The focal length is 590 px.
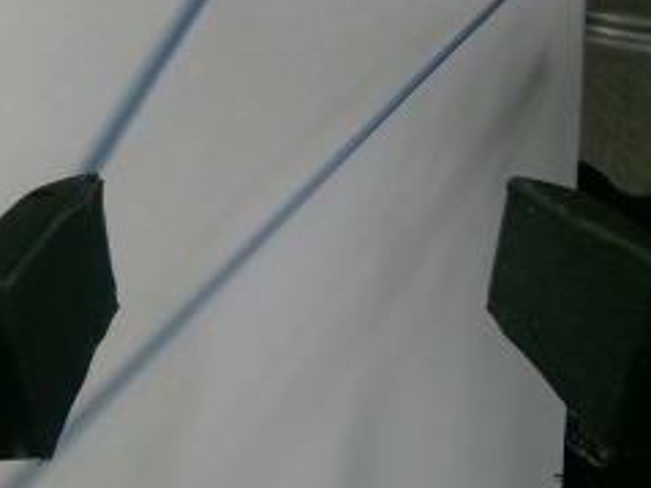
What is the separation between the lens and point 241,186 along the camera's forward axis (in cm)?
31.4

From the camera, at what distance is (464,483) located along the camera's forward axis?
24.8 cm

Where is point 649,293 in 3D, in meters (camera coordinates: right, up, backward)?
(0.042, -0.007, -0.081)

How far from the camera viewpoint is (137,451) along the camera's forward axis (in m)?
0.247

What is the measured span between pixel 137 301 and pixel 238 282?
0.050 metres

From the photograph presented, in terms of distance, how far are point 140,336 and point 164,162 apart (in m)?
0.101

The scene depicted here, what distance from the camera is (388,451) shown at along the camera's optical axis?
252 millimetres

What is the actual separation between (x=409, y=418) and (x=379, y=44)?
22.2 cm

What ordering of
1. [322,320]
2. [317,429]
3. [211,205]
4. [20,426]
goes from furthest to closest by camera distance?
1. [211,205]
2. [322,320]
3. [317,429]
4. [20,426]

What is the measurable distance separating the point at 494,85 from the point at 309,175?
0.122 metres

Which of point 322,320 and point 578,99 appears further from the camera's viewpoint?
point 578,99

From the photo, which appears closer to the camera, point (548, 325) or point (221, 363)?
point (548, 325)

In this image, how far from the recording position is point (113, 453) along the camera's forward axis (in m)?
0.246

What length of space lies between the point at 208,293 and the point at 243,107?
11.6 centimetres

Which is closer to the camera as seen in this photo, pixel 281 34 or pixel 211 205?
pixel 211 205

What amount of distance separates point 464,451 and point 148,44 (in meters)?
0.290

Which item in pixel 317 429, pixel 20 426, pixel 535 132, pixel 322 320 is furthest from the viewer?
pixel 535 132

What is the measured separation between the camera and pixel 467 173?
323mm

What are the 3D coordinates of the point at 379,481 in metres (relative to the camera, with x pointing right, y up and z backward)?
(0.022, -0.099, -0.247)

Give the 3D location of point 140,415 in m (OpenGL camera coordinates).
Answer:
(-0.083, -0.077, -0.254)

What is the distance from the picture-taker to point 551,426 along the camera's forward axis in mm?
261

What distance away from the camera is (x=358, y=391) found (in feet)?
0.867

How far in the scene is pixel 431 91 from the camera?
348 mm
